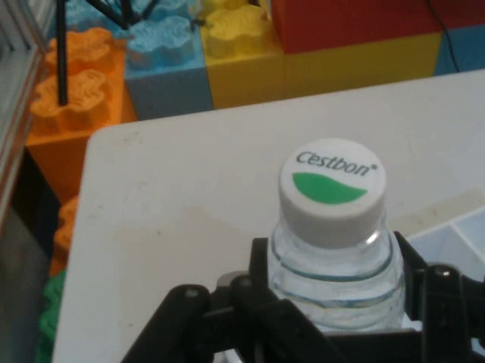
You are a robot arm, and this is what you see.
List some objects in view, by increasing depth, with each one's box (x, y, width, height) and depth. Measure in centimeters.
1. orange toy block: [49, 197, 29, 79]; 72.2 cm
2. orange toy block: [27, 46, 109, 157]; 72.9 cm
3. red toy block: [271, 0, 214, 54]; 79.0 cm
4. yellow toy block: [201, 5, 83, 104]; 82.8 cm
5. blue toy block: [125, 16, 89, 104]; 83.0 cm
6. orange toy block: [45, 27, 69, 49]; 83.5 cm
7. blue toy block: [434, 25, 51, 51]; 86.2 cm
8. yellow toy block: [285, 33, 156, 65]; 86.5 cm

